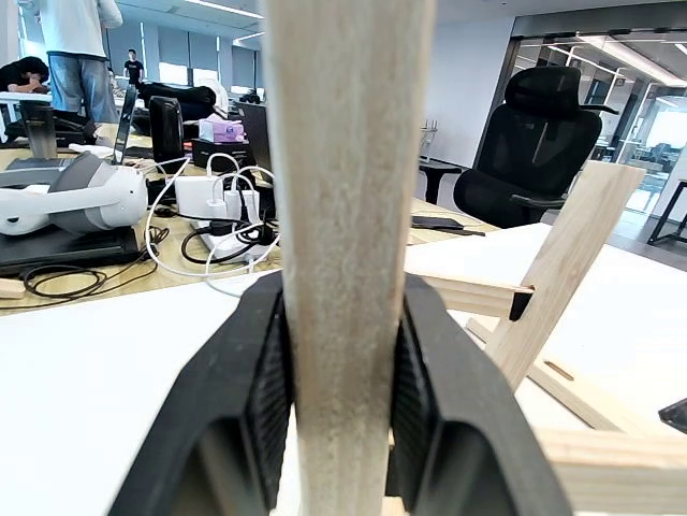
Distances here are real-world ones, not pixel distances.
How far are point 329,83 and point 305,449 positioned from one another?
80 millimetres

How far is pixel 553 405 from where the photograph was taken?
32.6 cm

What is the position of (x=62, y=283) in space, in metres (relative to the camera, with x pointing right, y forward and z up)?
(-0.366, 0.428, -0.024)

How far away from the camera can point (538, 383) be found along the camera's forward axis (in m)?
0.350

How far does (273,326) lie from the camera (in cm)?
6.7

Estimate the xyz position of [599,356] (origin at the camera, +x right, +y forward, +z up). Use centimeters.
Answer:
(32.5, 41.1, -11.4)

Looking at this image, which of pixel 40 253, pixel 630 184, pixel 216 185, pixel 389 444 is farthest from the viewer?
pixel 216 185

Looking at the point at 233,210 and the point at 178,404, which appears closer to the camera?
the point at 178,404

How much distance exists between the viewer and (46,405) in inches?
10.44

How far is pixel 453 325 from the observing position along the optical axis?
0.065 metres

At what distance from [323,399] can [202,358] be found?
1.10 inches

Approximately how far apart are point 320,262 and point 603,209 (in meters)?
0.223

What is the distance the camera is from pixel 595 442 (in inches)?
3.51

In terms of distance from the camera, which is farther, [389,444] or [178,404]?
[389,444]

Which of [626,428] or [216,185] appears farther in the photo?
[216,185]

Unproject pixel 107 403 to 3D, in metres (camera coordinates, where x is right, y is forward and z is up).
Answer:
(-0.196, 0.274, -0.116)

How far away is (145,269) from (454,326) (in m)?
0.521

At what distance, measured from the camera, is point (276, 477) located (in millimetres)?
64

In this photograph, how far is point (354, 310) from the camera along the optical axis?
0.209 ft

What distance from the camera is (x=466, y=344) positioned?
61mm

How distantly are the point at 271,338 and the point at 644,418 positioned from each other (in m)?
0.405

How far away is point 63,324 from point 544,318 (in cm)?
46.1

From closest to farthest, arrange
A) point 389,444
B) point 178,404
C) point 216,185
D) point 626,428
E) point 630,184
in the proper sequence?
point 178,404 < point 389,444 < point 630,184 < point 626,428 < point 216,185
